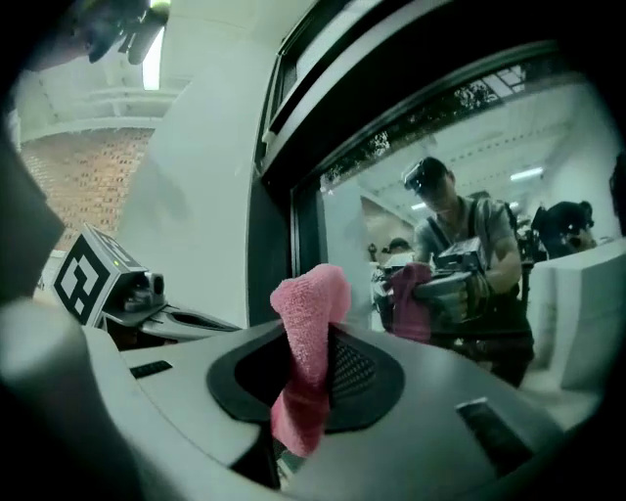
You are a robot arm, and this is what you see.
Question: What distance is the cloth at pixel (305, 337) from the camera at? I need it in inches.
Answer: roughly 3.2 in

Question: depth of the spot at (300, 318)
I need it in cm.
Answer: roughly 8.3 cm

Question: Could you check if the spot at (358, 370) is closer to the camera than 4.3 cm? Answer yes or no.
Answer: no

